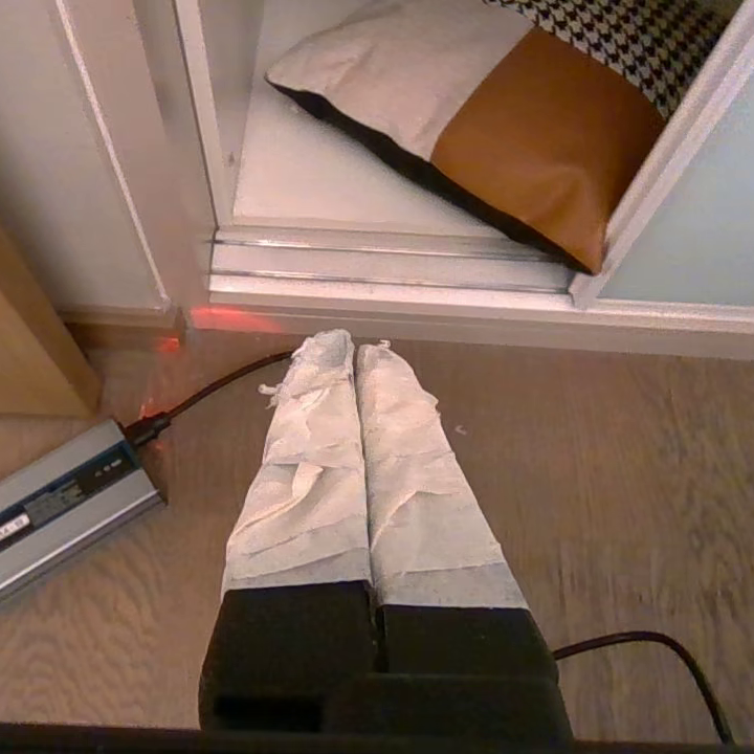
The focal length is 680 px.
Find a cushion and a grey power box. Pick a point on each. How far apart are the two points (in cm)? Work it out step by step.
Cushion: at (511, 97), depth ≈ 67.1 cm
Grey power box: at (83, 490), depth ≈ 67.3 cm
Gap in the image plane ≈ 57.6 cm
Depth gap = 67.3 − 67.1 = 0.2 cm
Straight-line distance = √(gap in the image plane² + depth gap²) = √(57.6² + 0.2²) = 57.6 cm
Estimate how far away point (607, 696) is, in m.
0.631
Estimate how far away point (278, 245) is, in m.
0.774
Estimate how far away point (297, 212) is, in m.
0.786
